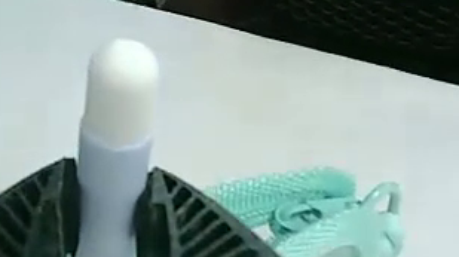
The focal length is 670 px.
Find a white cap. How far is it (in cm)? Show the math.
Position in the image: (122, 70)
Endpoints: (114, 148), (128, 40)
Size in pixels = √((128 - 114)² + (148 - 40)²) = 109 px
Real size ≈ 2.2 cm
Depth = focal length × real size / size in pixels = 670 × 2.2 / 109 = 13.5 cm
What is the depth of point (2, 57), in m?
0.50
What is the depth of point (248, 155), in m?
0.42
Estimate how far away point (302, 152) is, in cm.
41.6
